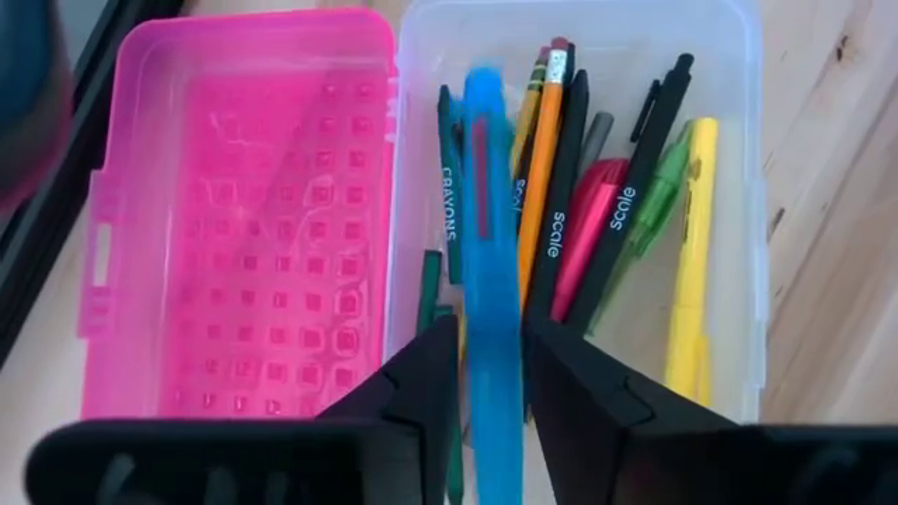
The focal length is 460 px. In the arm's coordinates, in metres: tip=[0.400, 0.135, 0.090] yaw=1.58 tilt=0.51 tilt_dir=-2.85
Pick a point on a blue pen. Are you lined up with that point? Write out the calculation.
Blue pen: pixel (488, 267)
Where the gripper would land: (493, 336)
Gap right in the image ~ -0.001 m
Gap up in the image ~ 0.016 m
Image right, in the arm's axes = (cos(yaw), sin(yaw)) = (cos(1.58), sin(1.58)) = (-0.009, 1.000)
Image up, in the arm's axes = (-sin(yaw), cos(yaw)) = (-1.000, -0.009)
Move = gap right * image right + gap up * image up = -0.001 * (-0.009, 1.000) + 0.016 * (-1.000, -0.009) = (-0.016, -0.001) m
Goal = tip + move = (0.400, 0.135) + (-0.016, -0.001) = (0.384, 0.134) m
Distance to move = sqrt((-0.016)**2 + (-0.001)**2) = 0.016 m
Lined up (within 0.02 m)? 0.016 < 0.02, so yes
